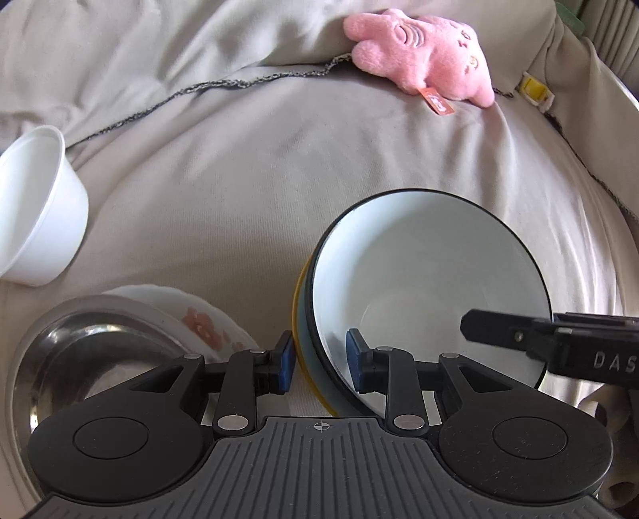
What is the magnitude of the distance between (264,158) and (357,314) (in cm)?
17.5

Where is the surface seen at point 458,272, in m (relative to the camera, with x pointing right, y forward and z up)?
(0.087, 0.174, -0.005)

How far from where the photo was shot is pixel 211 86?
30.2 cm

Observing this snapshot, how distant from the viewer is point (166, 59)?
0.867 feet

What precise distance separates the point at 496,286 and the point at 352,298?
93 mm

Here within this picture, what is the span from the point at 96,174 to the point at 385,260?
0.29m

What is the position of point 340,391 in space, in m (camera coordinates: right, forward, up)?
(0.008, 0.113, -0.051)

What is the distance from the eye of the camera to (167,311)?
165mm

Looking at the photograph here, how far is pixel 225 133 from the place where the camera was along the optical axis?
267mm

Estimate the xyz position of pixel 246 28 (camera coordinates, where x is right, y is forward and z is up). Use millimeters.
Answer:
(-88, 268, 282)

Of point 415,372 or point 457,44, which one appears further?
point 457,44

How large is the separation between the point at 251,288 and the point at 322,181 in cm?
11.5

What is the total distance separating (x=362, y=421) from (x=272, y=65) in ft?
1.39

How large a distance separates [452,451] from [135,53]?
16.66 inches

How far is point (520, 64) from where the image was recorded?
0.43 metres

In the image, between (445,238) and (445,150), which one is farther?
(445,150)

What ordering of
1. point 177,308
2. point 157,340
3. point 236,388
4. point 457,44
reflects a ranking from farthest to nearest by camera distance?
point 457,44
point 177,308
point 157,340
point 236,388

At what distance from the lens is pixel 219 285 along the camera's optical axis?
212 millimetres

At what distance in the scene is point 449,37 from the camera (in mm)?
293

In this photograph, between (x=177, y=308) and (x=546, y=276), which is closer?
(x=177, y=308)

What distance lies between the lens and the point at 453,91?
1.130ft

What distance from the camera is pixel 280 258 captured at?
227 mm

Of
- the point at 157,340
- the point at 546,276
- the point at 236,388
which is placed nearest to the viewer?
the point at 236,388
